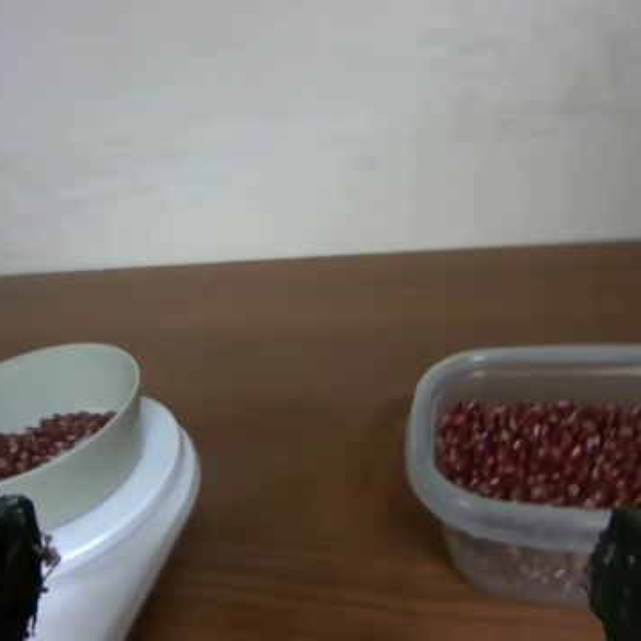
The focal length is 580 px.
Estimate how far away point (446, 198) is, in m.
0.59
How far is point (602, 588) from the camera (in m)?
0.10
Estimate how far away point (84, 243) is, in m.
0.69
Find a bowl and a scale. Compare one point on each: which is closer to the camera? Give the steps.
Bowl: pixel (79, 376), depth ≈ 35.3 cm
Scale: pixel (114, 542), depth ≈ 28.3 cm
Compare the depths: 28.3 < 35.3
Closer: scale
